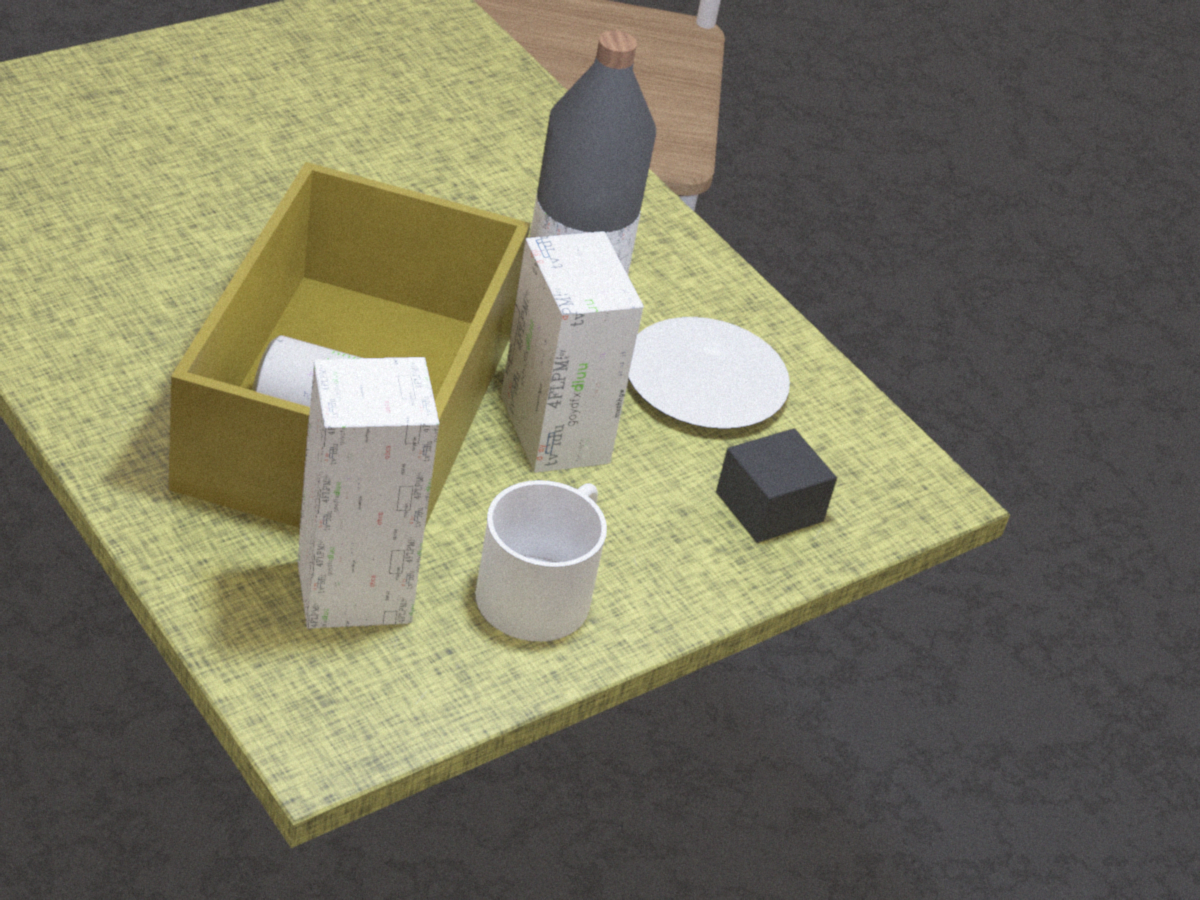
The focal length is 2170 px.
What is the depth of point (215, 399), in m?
1.633
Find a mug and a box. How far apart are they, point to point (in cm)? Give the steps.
Mug: pixel (542, 536), depth ≈ 169.7 cm
Box: pixel (775, 485), depth ≈ 174.2 cm
Difference in the image plane ≈ 18.9 cm
Depth difference = 174.2 - 169.7 = 4.5 cm
Total distance = sqrt(difference in the image plane^2 + depth difference^2) = sqrt(18.9^2 + 4.5^2) = 19.4 cm
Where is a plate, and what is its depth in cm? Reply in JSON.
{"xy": [708, 372], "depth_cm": 190.8}
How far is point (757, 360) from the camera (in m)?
1.918
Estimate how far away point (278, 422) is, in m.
1.633
